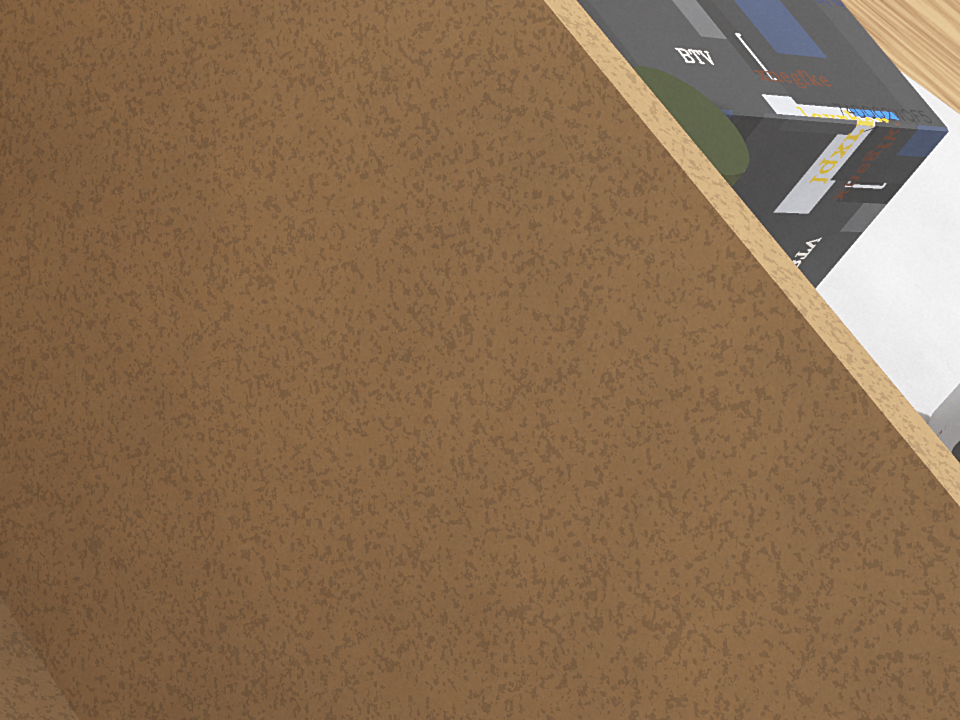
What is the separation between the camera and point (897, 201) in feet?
3.077

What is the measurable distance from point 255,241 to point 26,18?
7.0cm

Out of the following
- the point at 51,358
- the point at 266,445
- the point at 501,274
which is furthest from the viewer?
the point at 51,358

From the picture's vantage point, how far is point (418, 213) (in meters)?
0.496

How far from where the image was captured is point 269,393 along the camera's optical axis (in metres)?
0.520

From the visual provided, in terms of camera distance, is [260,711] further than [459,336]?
Yes

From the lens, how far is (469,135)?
1.601 feet

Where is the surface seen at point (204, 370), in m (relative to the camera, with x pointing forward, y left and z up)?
(0.529, 0.048, -0.002)

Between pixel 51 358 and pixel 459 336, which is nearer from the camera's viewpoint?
pixel 459 336

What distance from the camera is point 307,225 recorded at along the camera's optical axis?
1.679ft

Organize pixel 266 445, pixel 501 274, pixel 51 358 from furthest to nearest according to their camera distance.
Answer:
pixel 51 358
pixel 266 445
pixel 501 274

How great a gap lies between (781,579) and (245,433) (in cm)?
11.2

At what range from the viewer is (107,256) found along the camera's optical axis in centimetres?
54.4

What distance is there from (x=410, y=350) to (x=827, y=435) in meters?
0.082

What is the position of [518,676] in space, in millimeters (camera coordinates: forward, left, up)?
(487, -6, -51)

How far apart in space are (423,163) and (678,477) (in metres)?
0.070

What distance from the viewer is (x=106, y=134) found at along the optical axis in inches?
21.34

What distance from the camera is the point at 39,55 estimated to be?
1.812 feet

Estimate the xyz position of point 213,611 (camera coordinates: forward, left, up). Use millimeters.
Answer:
(531, 47, -44)

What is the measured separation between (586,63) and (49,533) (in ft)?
0.492

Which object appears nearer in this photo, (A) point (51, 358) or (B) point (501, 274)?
(B) point (501, 274)

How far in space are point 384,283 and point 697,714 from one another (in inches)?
3.57

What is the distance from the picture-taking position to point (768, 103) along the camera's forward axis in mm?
767
